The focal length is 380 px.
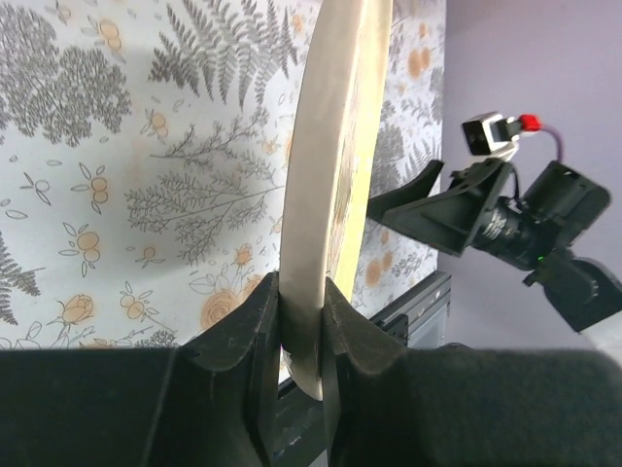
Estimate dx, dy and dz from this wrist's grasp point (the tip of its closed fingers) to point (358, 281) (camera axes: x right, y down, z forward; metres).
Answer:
(0.073, 0.040, 0.351)

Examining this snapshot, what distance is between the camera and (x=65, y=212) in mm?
229

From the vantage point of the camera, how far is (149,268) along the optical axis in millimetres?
275

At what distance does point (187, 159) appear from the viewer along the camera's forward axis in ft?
0.941

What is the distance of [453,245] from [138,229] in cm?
27.7

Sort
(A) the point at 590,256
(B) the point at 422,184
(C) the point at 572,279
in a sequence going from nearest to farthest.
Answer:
(C) the point at 572,279
(B) the point at 422,184
(A) the point at 590,256

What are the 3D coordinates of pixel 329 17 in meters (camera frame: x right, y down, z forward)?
(0.007, -0.056, 0.096)

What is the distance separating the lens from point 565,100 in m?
0.565

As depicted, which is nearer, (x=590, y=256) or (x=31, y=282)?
(x=31, y=282)

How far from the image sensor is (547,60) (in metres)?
0.568

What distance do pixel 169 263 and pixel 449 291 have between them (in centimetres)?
63.4

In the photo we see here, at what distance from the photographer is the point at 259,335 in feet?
0.282

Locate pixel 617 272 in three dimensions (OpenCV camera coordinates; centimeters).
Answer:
(47.9, 5.4, 57.4)

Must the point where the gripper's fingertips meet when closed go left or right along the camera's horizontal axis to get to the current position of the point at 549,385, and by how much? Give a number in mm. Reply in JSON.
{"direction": "right", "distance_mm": 22}

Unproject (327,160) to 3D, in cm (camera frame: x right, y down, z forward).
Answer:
(0.6, -1.9, 9.5)

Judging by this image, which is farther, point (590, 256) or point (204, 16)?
point (590, 256)

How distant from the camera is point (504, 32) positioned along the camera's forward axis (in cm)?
59.4

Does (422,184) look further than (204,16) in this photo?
Yes

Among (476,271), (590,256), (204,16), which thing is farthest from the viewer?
(476,271)

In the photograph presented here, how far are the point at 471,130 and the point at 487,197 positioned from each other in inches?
4.24

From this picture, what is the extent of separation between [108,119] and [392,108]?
376mm

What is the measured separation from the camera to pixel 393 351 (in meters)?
0.076

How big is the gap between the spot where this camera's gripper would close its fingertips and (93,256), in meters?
0.165

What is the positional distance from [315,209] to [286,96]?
28.9 cm

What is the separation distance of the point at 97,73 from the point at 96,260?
0.384 feet

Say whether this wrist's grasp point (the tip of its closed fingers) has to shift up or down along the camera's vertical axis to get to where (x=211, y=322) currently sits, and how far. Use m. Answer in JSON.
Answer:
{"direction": "down", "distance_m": 0.055}

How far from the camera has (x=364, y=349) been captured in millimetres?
77
